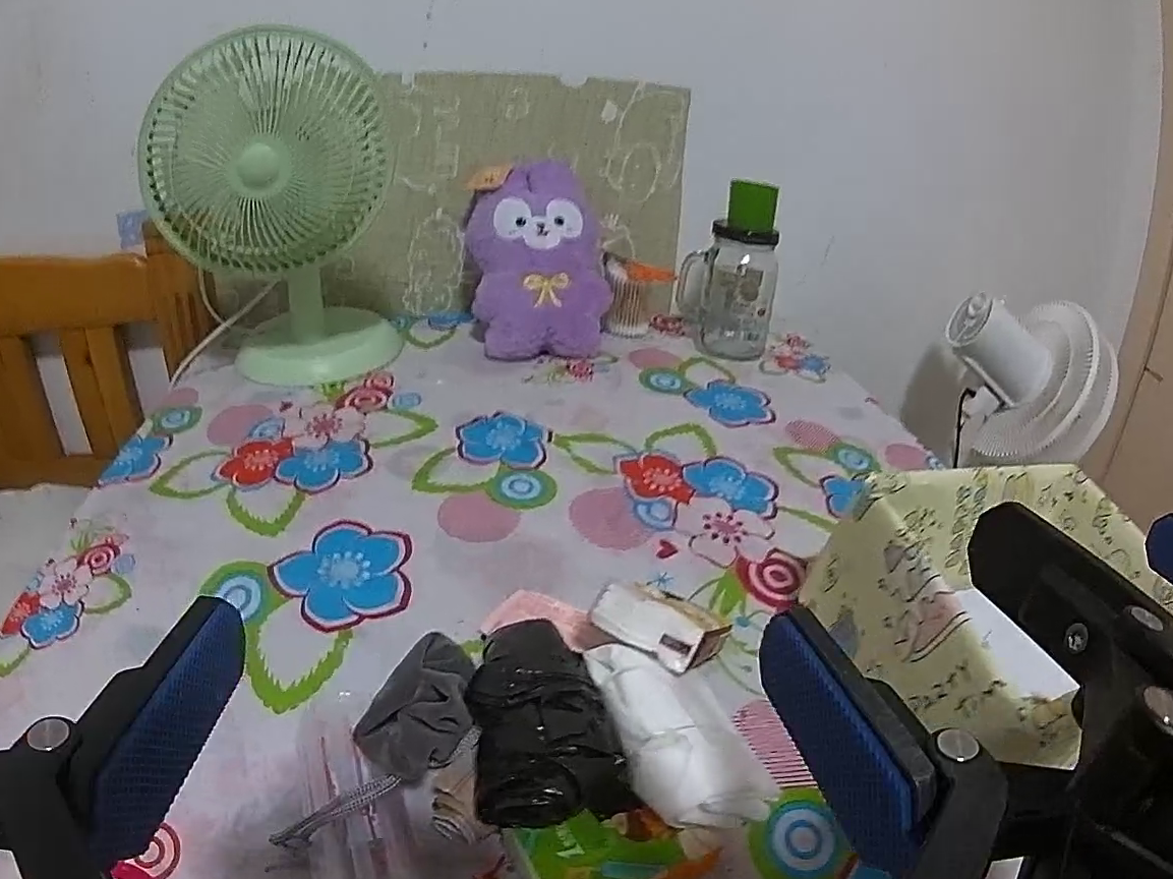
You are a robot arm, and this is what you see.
[request] Would you mind estimating how wide the purple plush toy is? (Unit: cm) No need to be exact. Leave out the unit.
[reply] 13
[request] Say which is nearer to the lens: the green fan or the folded white cloth at (671, 731).
[reply] folded white cloth
[request] Which one is deeper in the image, the green book or the purple plush toy?
[reply] purple plush toy
[request] distance camera the grey cloth at (417, 706)
(Unit: cm) No need to be exact. Leave out the unit.
[reply] 21
